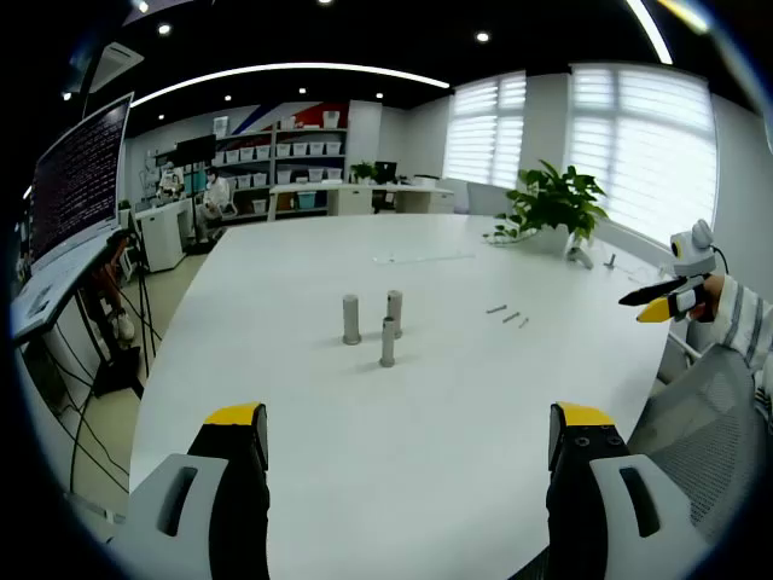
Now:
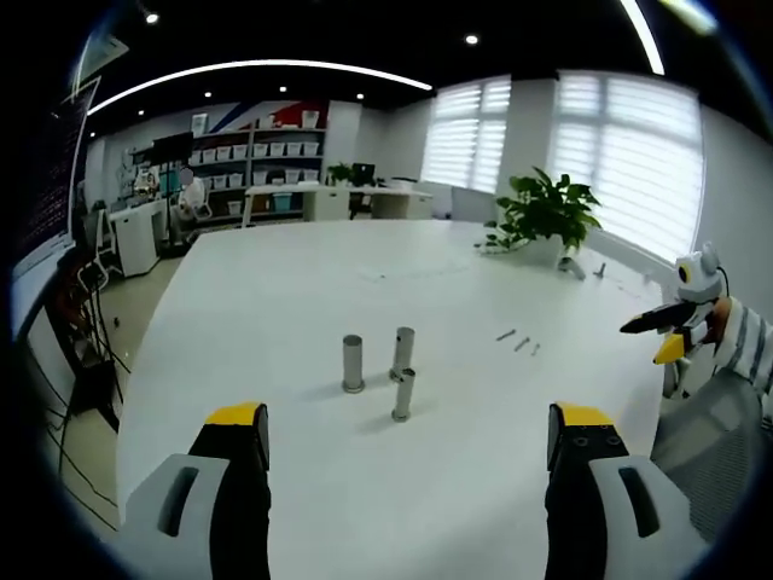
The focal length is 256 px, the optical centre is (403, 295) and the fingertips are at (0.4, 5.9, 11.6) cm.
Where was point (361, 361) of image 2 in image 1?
[357, 317]
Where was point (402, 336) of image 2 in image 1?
[392, 297]
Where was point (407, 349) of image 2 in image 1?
[397, 310]
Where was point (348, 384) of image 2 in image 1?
[347, 338]
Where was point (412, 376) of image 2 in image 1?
[402, 333]
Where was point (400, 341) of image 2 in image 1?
[390, 301]
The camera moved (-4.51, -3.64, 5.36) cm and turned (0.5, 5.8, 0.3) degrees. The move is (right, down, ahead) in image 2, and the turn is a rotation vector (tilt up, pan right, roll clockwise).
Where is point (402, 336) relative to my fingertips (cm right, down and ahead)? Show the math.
Match in image 1: (392, 297)
Lens distortion: small
With the camera's turn undone = (392, 297) rotated by (-0.5, -5.8, -0.3) degrees = (366, 299)
Disparity in y = 299 − 336 = -37 px
Pixels from centre = 299 − 295 = 4 px
Depth = (focal length × move down − pixels from centre × move ahead) / disparity = (256 × (-3.64) − 4 × 5.36) / (-37) = (-931.84 − 21.44) / (-37) = -953.28 / (-37) = 25.8 cm
Right of the camera = (x − centre x) × depth / focal length = (402 − 403) × 25.8 / 256 = -0.1 cm
Down from the camera = (y − centre y) × depth / focal length = (336 − 295) × 25.8 / 256 = 4.1 cm
Offset = (right, down, depth) − fingertips = (-0.1, 4.1, 25.8) − (0.4, 5.9, 11.6) = (-0.5, -1.8, 14.2) cm
Would closing now pinch that exact spot? no
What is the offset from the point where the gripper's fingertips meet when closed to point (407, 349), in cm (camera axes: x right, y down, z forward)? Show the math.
Match in image 1: (397, 310)
Lens distortion: small
With the camera's turn undone = (397, 310) rotated by (-0.5, -5.8, -0.3) degrees = (371, 312)
Disparity in y = 312 − 349 = -37 px
Pixels from centre = 312 − 295 = 17 px
Depth = (focal length × move down − pixels from centre × move ahead) / disparity = (256 × (-3.64) − 17 × 5.36) / (-37) = (-931.84 − 91.12) / (-37) = -1022.96 / (-37) = 27.6 cm
Right of the camera = (x − centre x) × depth / focal length = (407 − 403) × 27.6 / 256 = 0.4 cm
Down from the camera = (y − centre y) × depth / focal length = (349 − 295) × 27.6 / 256 = 5.8 cm
Offset = (right, down, depth) − fingertips = (0.4, 5.8, 27.6) − (0.4, 5.9, 11.6) = (0.0, -0.1, 16.0) cm
Would closing now pinch that exact spot? no
